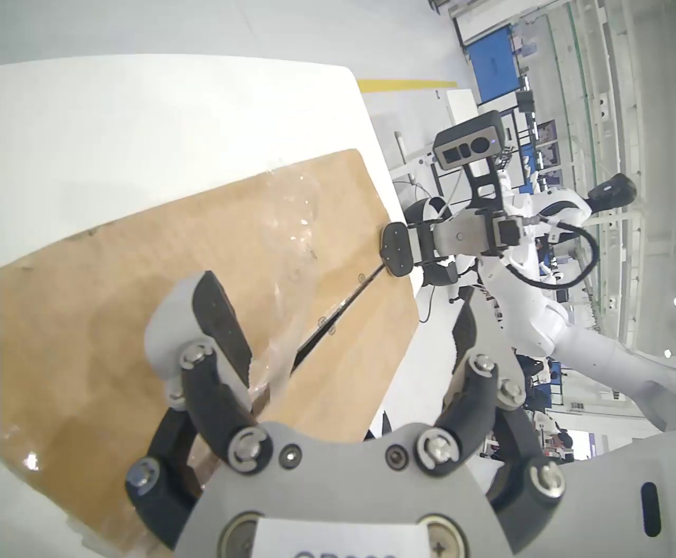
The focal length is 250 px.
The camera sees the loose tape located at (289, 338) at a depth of 17 cm.
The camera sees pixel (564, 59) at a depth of 419 cm.
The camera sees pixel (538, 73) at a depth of 455 cm.
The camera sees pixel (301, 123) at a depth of 44 cm.
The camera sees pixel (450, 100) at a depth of 132 cm.
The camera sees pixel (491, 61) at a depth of 446 cm.
